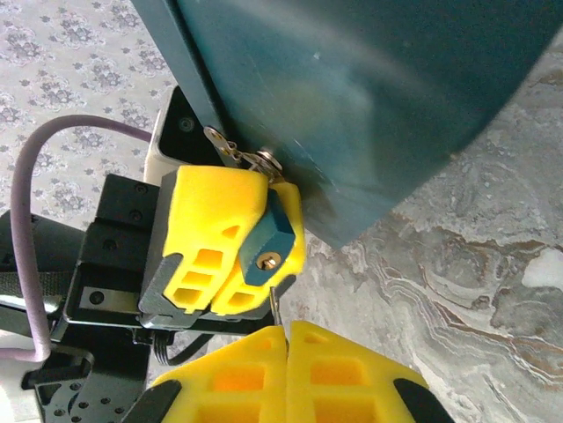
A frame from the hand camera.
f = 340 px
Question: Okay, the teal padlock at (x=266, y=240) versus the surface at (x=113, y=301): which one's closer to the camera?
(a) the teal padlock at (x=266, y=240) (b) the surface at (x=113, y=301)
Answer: (a) the teal padlock at (x=266, y=240)

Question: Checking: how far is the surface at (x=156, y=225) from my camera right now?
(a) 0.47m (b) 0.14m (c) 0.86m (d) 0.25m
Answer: (b) 0.14m

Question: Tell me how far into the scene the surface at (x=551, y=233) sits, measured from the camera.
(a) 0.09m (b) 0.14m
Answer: (b) 0.14m

